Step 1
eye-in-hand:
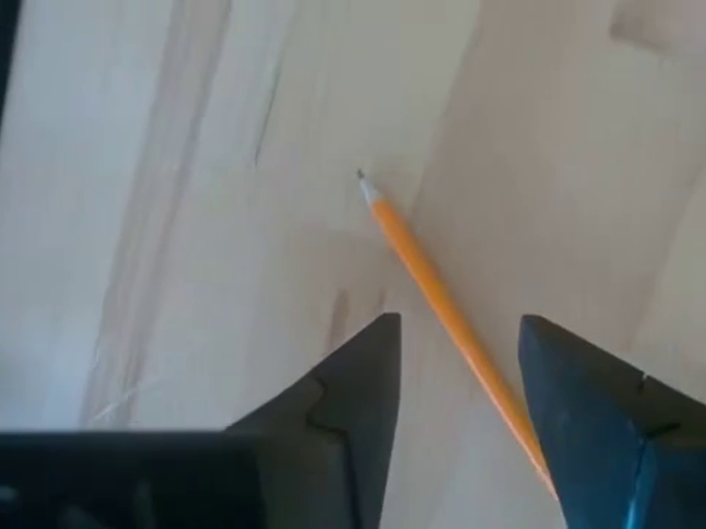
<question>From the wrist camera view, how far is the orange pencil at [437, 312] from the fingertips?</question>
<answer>~6.3 centimeters</answer>
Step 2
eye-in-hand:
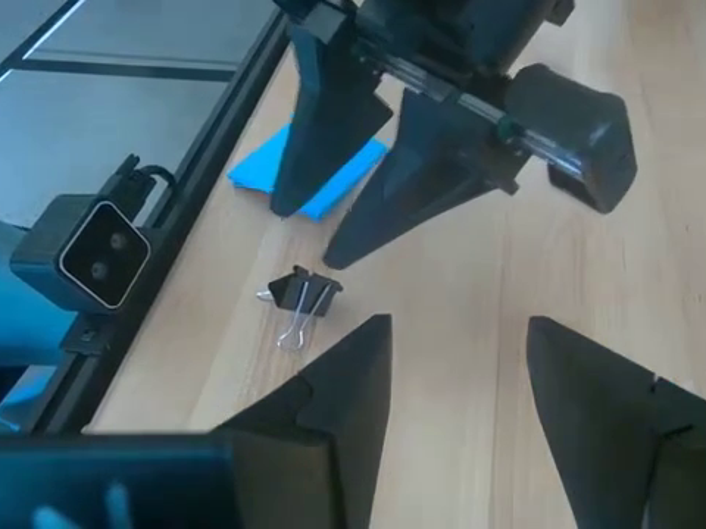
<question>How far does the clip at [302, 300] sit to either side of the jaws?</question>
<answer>left: 6.9 centimeters</answer>
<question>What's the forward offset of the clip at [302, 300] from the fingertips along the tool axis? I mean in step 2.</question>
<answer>~11.4 centimeters</answer>
